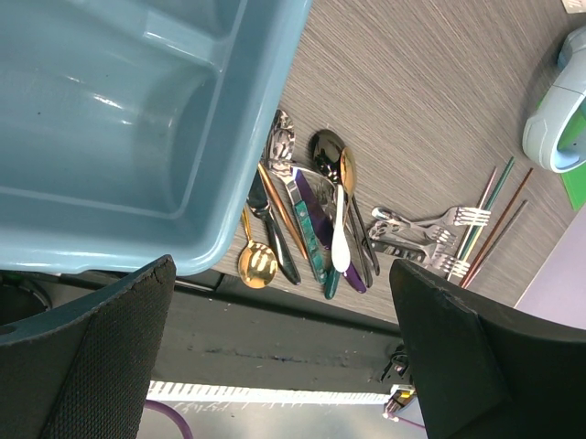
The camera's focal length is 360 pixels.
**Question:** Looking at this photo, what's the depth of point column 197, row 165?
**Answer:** around 24.4 centimetres

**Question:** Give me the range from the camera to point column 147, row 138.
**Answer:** around 26.9 centimetres

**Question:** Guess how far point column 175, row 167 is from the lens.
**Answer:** around 26.5 centimetres

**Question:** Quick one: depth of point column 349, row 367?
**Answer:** around 52.2 centimetres

